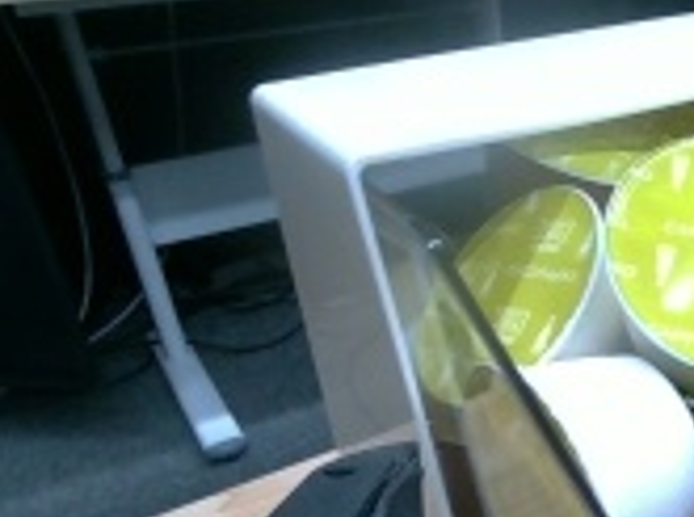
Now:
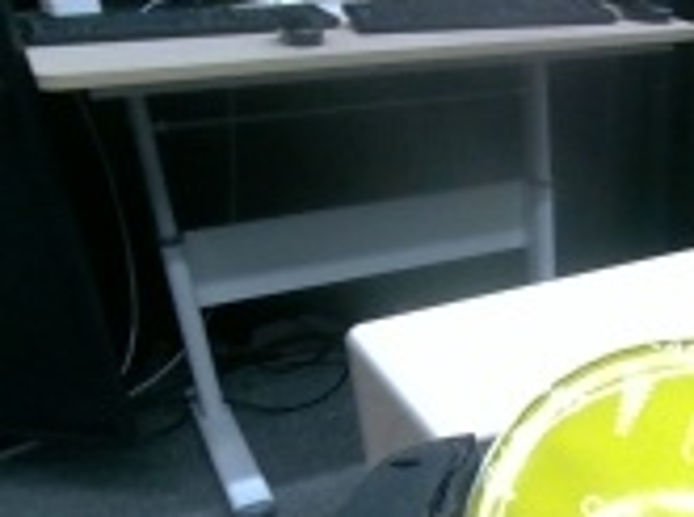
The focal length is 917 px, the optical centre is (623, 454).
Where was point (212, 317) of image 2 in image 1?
[169, 256]
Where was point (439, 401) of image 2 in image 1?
[343, 134]
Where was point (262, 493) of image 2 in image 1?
[233, 430]
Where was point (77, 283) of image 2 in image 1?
[23, 220]
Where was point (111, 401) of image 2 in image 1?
[69, 343]
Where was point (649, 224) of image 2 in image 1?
hidden
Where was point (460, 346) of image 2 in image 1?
[369, 98]
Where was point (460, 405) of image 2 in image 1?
[365, 137]
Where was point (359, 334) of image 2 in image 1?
[263, 95]
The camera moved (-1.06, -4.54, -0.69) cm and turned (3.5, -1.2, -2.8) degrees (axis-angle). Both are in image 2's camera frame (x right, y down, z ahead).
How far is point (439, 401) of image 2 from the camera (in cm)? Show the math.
Match in image 1: (343, 134)
Lens distortion: small
Without the rotation = (343, 134) rotated by (-3.5, 1.2, 2.8) degrees = (383, 185)
Shift in y = 185 - 401 = -216 px
Pixels from centre = 185 - 454 = -269 px
Depth = (focal length × move down - pixels from centre × move ahead) / shift = (917 × (-4.54) - (-269) × (-0.69)) / (-216) = (-4163.18 - 185.61) / (-216) = -4348.79 / (-216) = 20.1 cm
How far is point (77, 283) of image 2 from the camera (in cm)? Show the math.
Match in image 1: (23, 220)
Lens distortion: too large to triangulate
Estimated depth ≈ 139.1 cm
